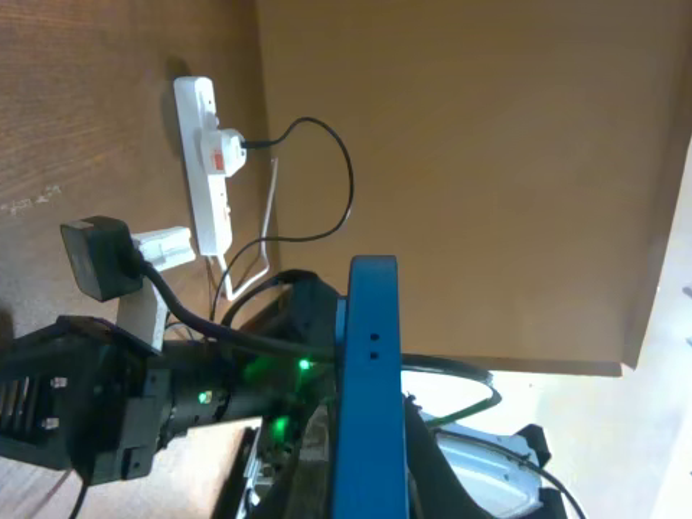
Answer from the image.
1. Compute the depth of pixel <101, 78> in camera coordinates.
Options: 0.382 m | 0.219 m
0.382 m
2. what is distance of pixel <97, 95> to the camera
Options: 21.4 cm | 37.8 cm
37.8 cm
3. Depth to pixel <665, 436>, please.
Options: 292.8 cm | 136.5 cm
292.8 cm
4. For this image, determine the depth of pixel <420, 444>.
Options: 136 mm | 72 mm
72 mm
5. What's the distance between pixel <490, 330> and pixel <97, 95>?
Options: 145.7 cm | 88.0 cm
88.0 cm
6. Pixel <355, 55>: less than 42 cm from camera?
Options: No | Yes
No
